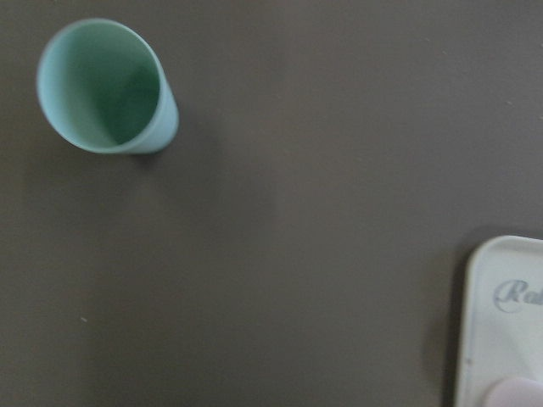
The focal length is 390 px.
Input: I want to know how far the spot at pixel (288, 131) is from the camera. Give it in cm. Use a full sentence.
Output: The distance from the camera to the spot at pixel (288, 131) is 32.1 cm.
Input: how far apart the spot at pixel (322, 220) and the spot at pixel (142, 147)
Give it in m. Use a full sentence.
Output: Taking depth into account, the spot at pixel (322, 220) and the spot at pixel (142, 147) are 0.150 m apart.
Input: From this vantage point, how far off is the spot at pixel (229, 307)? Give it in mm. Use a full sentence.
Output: The distance between the lens and the spot at pixel (229, 307) is 319 mm.
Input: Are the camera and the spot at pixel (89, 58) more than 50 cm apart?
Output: no
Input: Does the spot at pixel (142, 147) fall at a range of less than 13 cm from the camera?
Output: no
